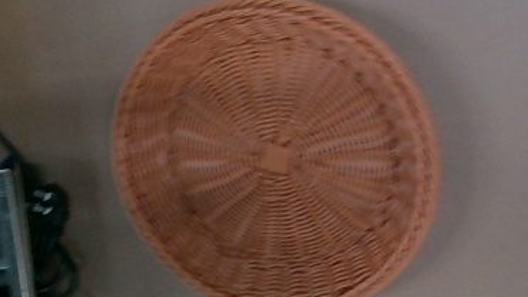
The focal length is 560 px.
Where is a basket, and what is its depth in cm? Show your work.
Position in the image: (278, 147)
Opposite edges: (158, 37), (396, 274)
Size in pixels = √((396 - 158)² + (274 - 37)²) = 336 px
Real size ≈ 29.1 cm
Distance = focal length × real size / size in pixels = 560 × 29.1 / 336 = 48.5 cm
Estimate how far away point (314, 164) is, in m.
0.522
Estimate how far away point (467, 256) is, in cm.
53.8
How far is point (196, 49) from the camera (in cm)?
48.3
